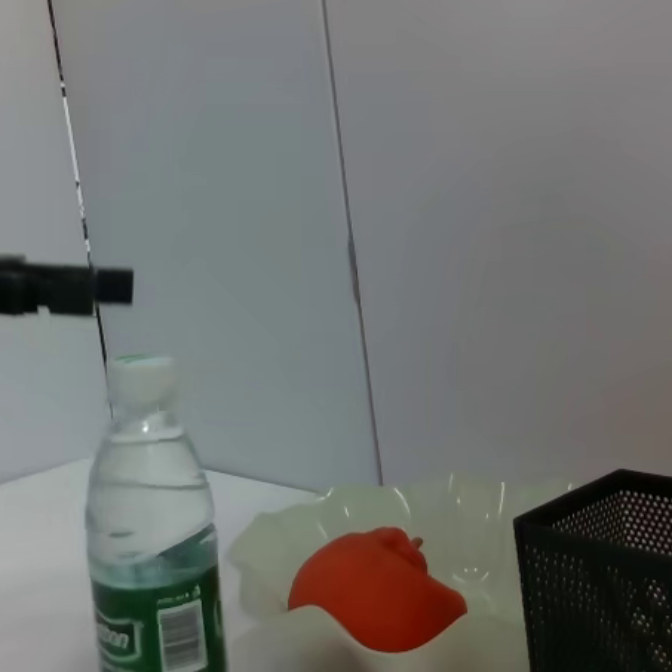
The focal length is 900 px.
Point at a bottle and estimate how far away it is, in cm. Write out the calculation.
Pixel: (155, 555)
Opposite edges: (85, 522), (214, 510)
Span in the image = sqrt((214 - 85)**2 + (522 - 510)**2) = 130 px
Actual span ~ 5.9 cm
Depth = focal length * actual span / span in the image = 900 * 5.9 / 130 = 40.8 cm
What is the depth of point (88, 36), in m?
0.90
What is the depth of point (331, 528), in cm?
54.8
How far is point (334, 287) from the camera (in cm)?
69.2
